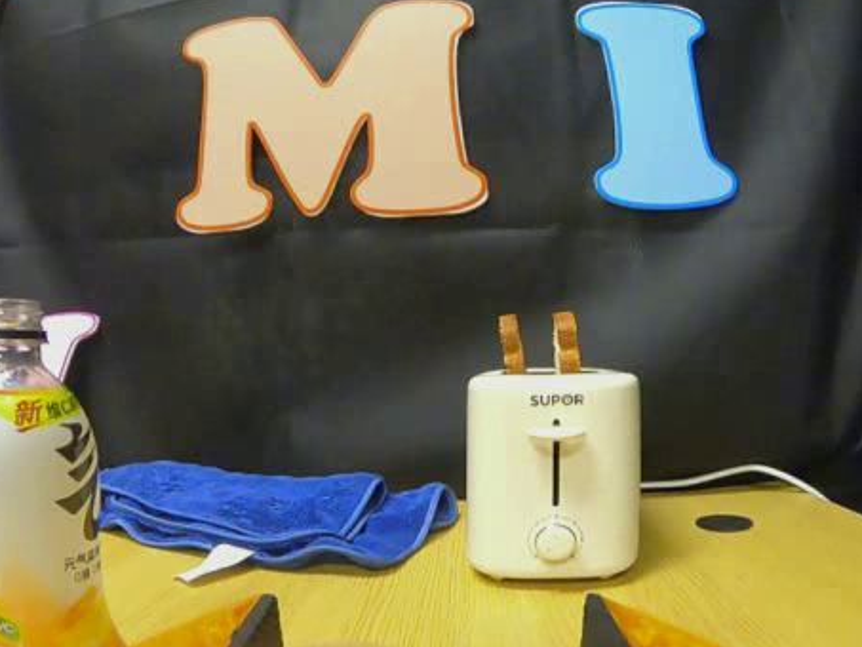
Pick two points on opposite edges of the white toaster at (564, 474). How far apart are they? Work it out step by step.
Actual size ≈ 12.5 cm
Edge pixels: (467, 474), (638, 474)
Size in the image = 638 - 467 = 171 px
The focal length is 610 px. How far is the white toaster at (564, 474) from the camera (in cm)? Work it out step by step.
Distance = focal length × actual size / size in the image = 610 × 12.5 / 171 = 44.6 cm
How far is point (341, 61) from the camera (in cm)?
66.6
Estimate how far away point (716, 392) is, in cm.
65.0
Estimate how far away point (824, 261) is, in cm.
62.0
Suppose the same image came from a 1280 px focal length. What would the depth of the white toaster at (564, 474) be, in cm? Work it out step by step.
Distance = focal length × actual size / size in the image = 1280 × 12.5 / 171 = 93.6 cm
